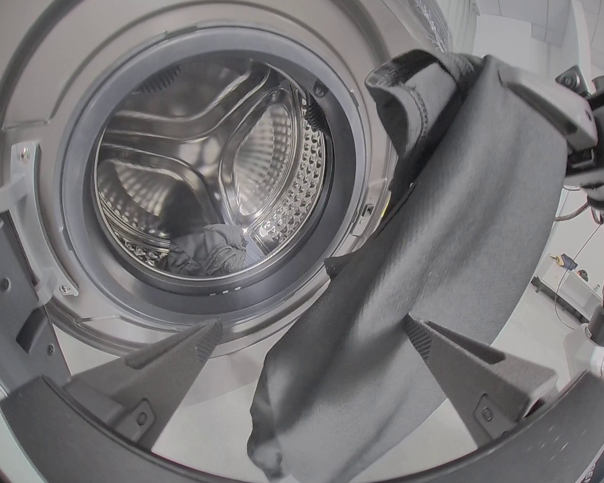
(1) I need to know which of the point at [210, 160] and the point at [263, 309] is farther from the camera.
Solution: My answer is the point at [210, 160].
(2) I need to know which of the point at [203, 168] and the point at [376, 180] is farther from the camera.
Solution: My answer is the point at [203, 168].
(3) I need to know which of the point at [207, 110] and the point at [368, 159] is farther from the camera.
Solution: My answer is the point at [207, 110].
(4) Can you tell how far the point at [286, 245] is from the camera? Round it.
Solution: Roughly 0.36 meters from the viewpoint.
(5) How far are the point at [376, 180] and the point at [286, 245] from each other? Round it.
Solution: Around 0.19 meters.
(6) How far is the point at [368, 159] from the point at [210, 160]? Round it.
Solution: approx 0.34 meters
